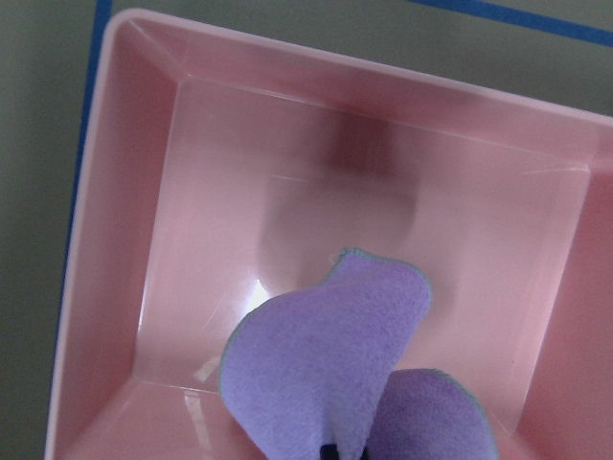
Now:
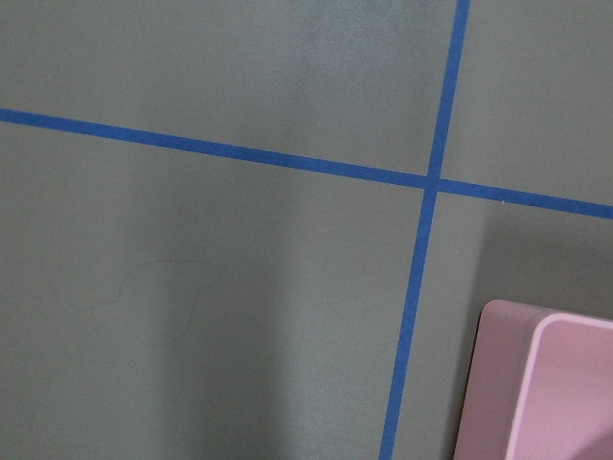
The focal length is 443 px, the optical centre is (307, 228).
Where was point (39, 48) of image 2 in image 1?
out of view
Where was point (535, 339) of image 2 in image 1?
[104, 46]
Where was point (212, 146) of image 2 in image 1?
out of view
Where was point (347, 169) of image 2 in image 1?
out of view
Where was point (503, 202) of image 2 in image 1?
out of view
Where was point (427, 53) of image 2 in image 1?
out of view
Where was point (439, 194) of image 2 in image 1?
out of view
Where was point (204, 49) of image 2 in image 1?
out of view
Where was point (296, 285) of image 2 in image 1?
out of view
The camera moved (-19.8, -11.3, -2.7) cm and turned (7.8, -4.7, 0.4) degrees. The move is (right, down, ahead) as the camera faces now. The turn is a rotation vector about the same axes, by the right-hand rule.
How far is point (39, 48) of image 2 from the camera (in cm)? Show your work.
Same point in image 1: out of view, so can't triangulate
Depth by eye: about 34.8 cm
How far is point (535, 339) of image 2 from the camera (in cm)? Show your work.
Same point in image 1: (104, 46)
Lens distortion: small
Without the rotation = (104, 46) rotated by (-7.8, 4.7, -0.4) degrees = (153, 119)
Shift in x = 153 - 535 = -382 px
Pixels from centre = 153 - 307 = -154 px
Depth = (focal length * move right - pixels from centre * move ahead) / shift = (443 * (-19.8) - (-154) * (-2.7)) / (-382) = (-8771.4 - 415.8) / (-382) = -9187.2 / (-382) = 24.1 cm
